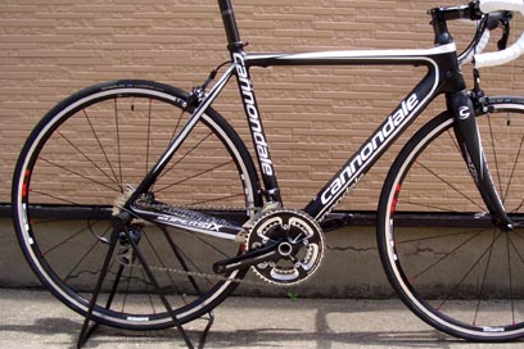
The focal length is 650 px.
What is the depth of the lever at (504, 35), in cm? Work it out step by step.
Endpoints: (508, 18), (500, 50)
Actual span ≈ 9.6 cm
Span in the image = sqrt((508 - 500)^2 + (50 - 18)^2) = 33 px
Depth = focal length * actual span / span in the image = 650 * 9.6 / 33 = 189.1 cm
